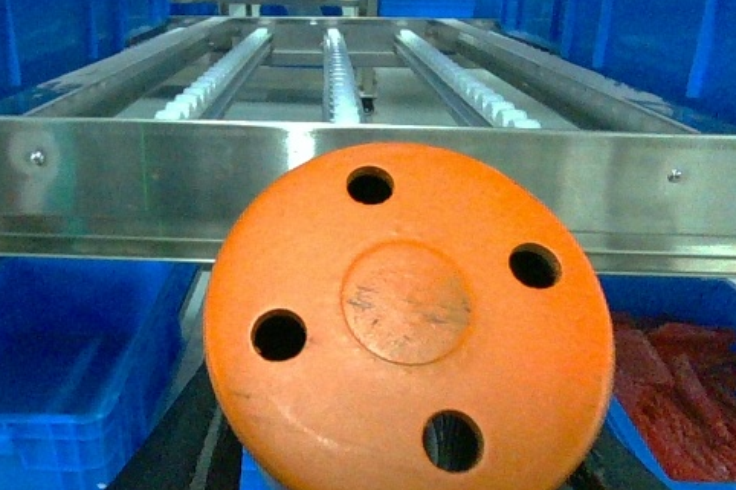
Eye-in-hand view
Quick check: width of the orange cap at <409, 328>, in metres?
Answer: 0.044 m.
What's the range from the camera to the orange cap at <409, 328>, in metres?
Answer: 0.064 m.
